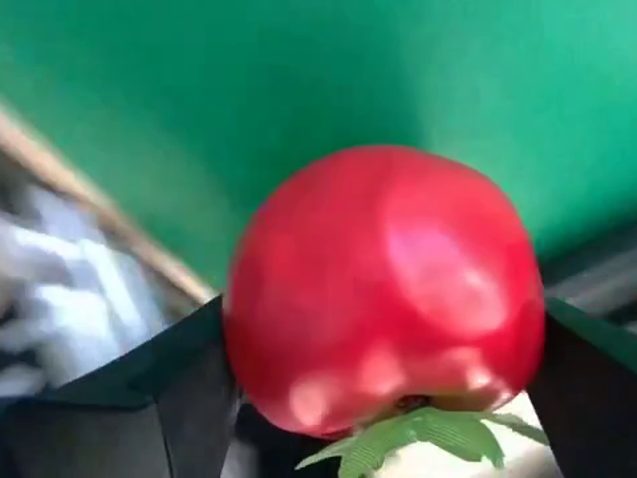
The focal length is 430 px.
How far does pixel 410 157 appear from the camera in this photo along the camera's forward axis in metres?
0.09

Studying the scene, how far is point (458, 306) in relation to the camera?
72 millimetres

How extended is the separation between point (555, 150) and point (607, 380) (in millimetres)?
95

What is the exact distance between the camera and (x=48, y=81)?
10.6cm

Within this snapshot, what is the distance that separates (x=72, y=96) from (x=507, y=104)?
0.12 metres

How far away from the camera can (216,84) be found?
0.365ft

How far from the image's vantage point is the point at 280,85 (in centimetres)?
11.3

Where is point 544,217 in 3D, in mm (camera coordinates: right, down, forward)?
(86, -8, 156)

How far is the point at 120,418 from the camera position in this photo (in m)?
0.05

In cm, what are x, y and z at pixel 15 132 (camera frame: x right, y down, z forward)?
(-7.5, -2.7, 11.2)

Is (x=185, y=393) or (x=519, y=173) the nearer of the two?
(x=185, y=393)

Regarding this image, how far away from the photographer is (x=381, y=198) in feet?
0.26

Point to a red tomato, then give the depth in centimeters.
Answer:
(385, 287), 7.2 centimeters

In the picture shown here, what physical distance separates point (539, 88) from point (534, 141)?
0.060 ft

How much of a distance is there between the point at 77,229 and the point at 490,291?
4.48 inches

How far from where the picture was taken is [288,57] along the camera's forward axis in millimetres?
109

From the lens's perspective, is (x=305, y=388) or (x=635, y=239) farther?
(x=635, y=239)
